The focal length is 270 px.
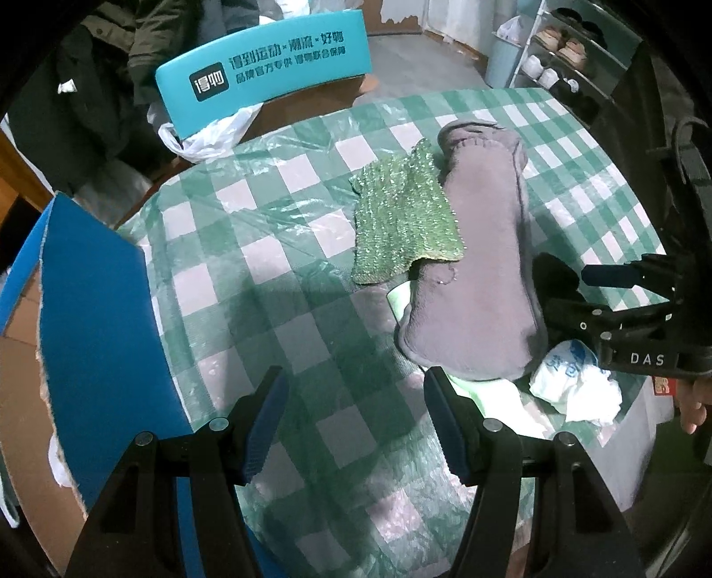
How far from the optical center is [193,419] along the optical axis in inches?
5.94

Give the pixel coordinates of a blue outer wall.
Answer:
[94,311]

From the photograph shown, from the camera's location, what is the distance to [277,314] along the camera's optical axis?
18.2 cm

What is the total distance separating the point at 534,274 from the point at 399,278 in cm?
10.9

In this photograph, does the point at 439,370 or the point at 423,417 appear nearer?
the point at 439,370

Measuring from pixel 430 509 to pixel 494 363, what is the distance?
0.111 meters

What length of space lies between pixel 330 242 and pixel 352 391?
0.361 ft

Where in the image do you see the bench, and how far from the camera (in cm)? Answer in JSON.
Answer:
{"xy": [276, 285], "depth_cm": 18.8}

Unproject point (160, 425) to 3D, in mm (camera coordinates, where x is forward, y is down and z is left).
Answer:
(120, 75, 116)

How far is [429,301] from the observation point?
0.165 metres

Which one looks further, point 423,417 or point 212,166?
point 212,166

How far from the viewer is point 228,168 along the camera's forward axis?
0.207 meters

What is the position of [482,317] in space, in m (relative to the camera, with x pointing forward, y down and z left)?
(0.158, 0.011, -0.080)

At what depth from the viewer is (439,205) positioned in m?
0.159

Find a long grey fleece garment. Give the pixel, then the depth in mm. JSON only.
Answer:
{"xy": [476, 267], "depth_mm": 158}

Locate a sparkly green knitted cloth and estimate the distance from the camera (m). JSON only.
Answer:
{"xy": [403, 222], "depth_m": 0.169}

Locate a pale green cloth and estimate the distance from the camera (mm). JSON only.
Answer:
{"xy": [499, 396], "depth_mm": 153}

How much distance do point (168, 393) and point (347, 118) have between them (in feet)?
0.915

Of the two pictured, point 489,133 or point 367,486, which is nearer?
point 367,486

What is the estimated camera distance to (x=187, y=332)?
0.165 metres

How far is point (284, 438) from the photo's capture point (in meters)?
0.154

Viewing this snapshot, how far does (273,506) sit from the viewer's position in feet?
0.439
